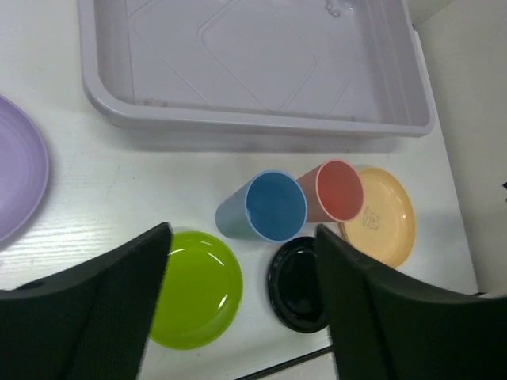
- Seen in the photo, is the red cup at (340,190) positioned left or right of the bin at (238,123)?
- Right.
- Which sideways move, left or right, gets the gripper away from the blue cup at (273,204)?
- Left.
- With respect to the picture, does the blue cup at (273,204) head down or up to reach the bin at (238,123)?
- Up.
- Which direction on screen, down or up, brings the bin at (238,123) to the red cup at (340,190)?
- Down.
